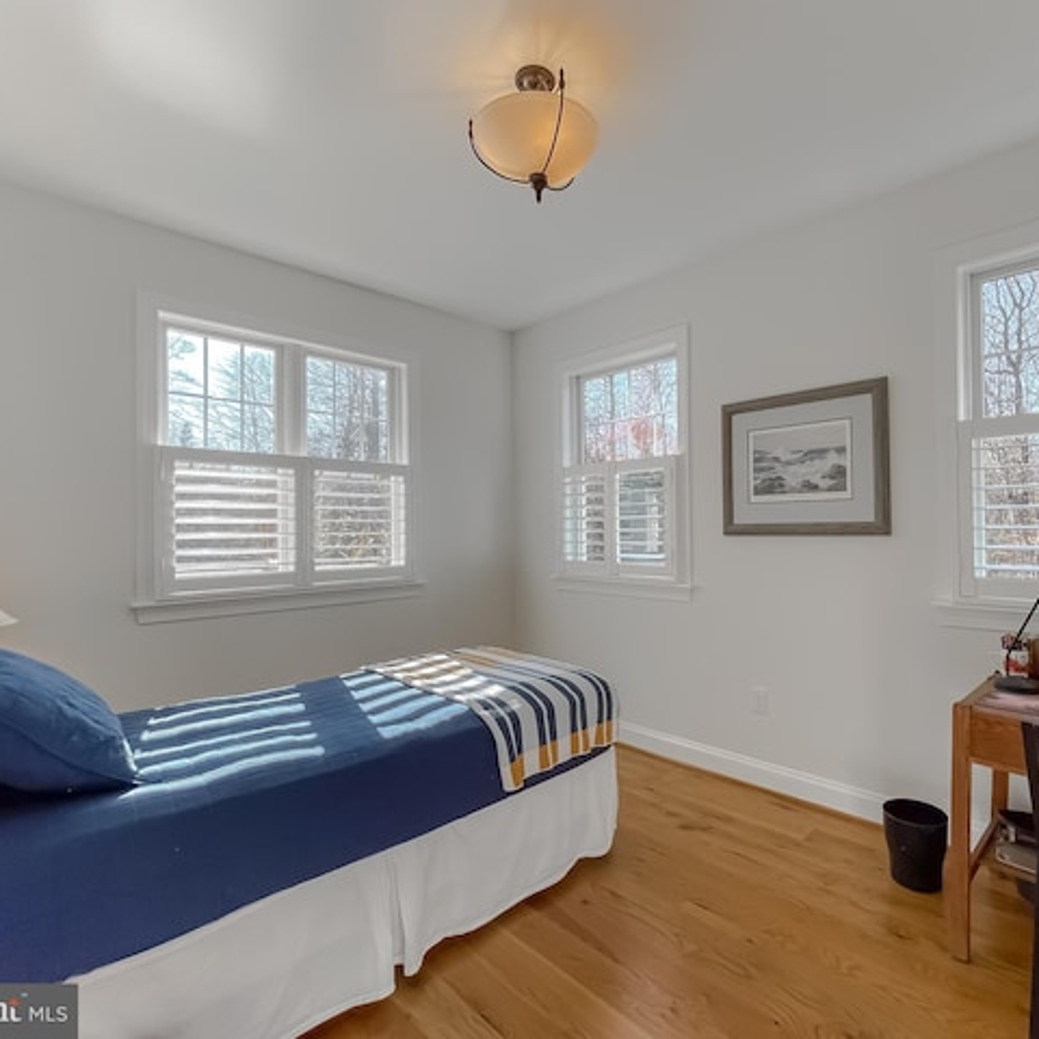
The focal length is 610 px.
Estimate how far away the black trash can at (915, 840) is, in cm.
211.1
